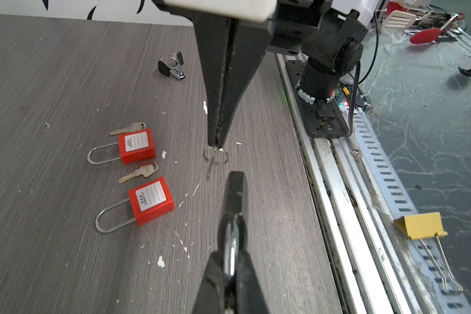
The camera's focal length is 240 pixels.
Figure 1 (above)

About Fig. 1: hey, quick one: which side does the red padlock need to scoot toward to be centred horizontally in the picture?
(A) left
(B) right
(B)
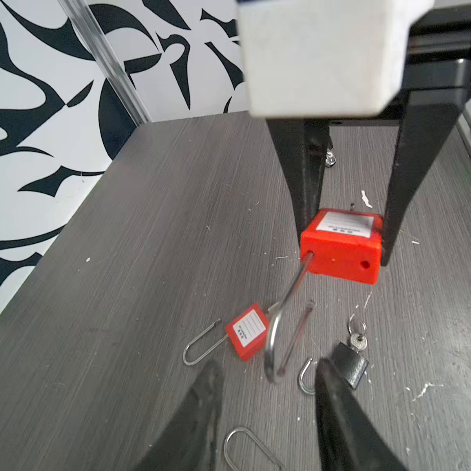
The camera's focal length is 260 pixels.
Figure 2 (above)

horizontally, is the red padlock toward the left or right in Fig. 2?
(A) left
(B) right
(B)
